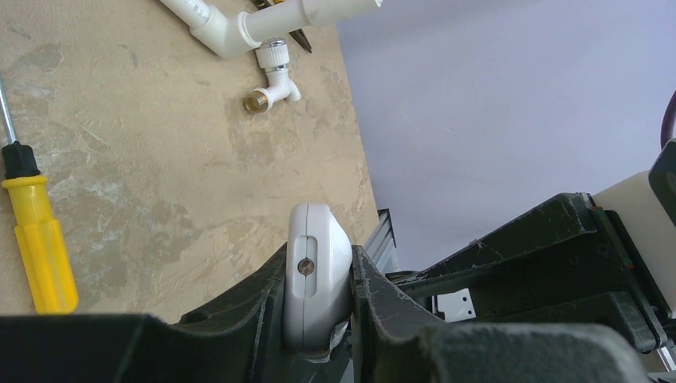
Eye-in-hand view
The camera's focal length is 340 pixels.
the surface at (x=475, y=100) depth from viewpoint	669 mm
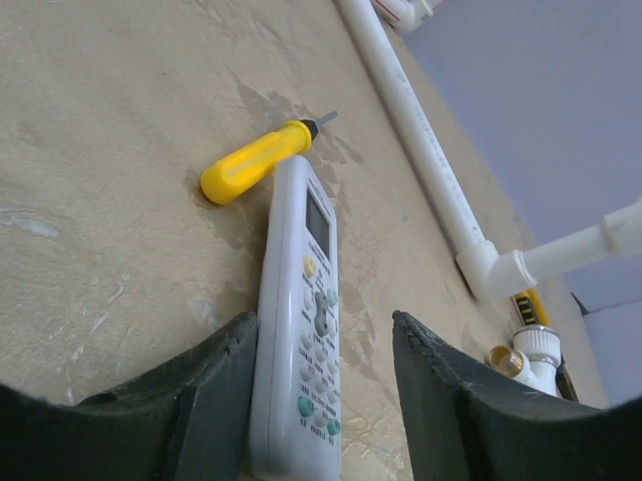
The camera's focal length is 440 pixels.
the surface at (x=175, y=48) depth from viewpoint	213 mm
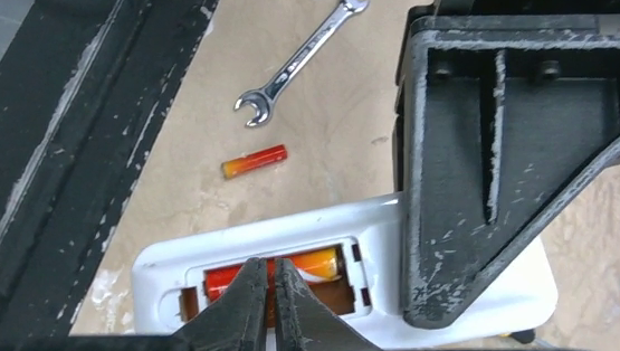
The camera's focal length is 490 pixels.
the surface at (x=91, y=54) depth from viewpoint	309 mm
